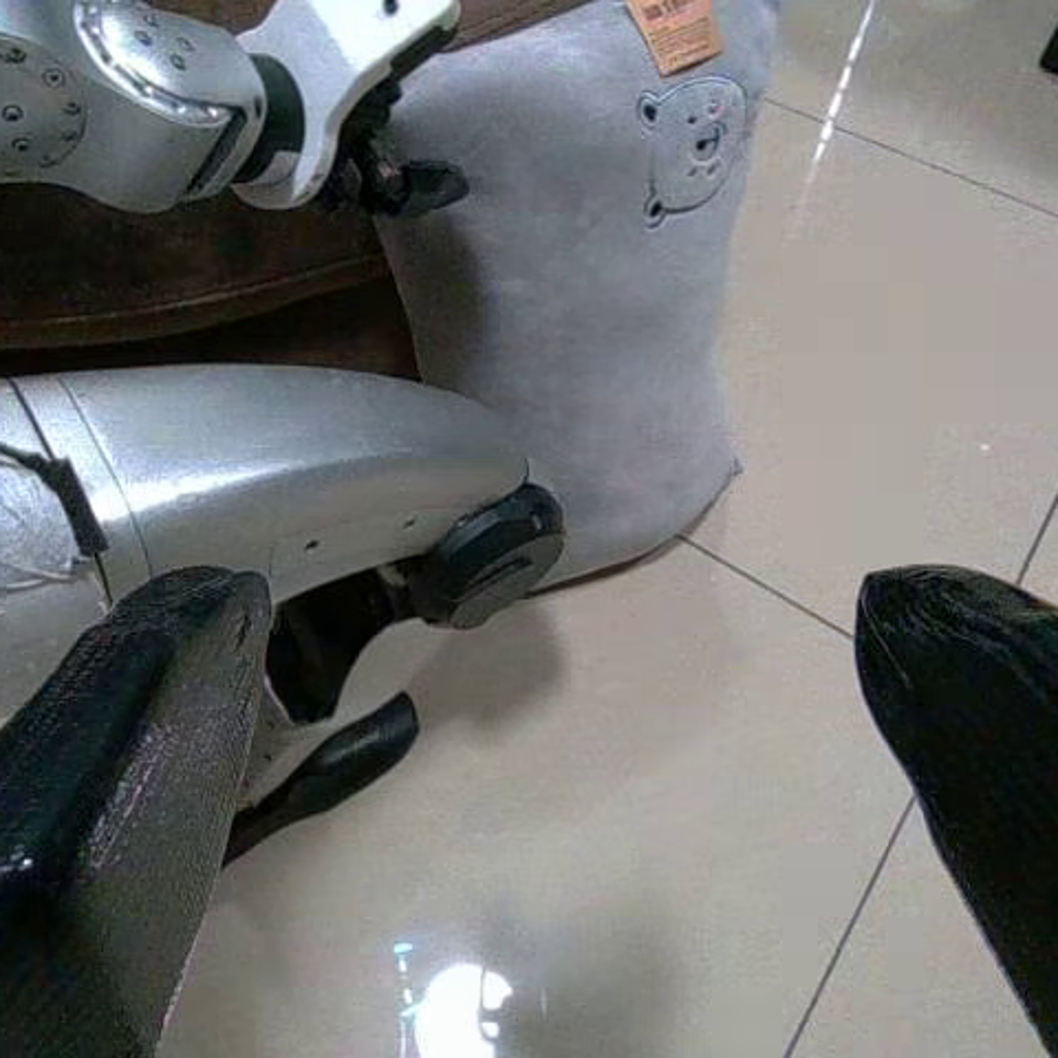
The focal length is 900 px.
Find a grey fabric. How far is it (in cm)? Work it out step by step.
Pixel: (567, 292)
Endpoints: (394, 267), (723, 296)
Apparent size = sqrt((723 - 394)^2 + (296 - 267)^2) = 330 px
Actual size: about 19.9 cm
Distance = focal length * actual size / apparent size = 900 * 19.9 / 330 = 54.3 cm
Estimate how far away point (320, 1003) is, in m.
0.563
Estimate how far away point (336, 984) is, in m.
0.568
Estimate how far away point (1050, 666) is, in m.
0.073
